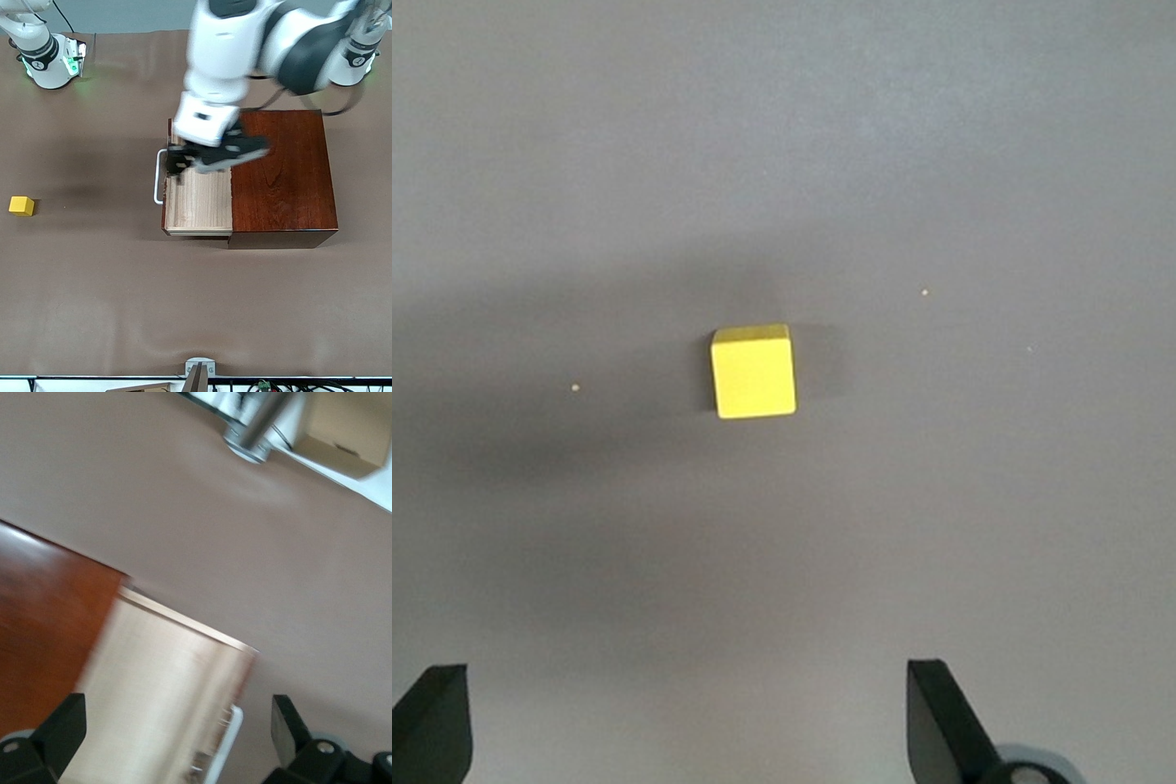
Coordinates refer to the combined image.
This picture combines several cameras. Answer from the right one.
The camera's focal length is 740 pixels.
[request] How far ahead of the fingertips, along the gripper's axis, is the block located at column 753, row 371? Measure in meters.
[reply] 0.308 meters.
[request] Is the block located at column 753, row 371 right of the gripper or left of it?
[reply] Right.
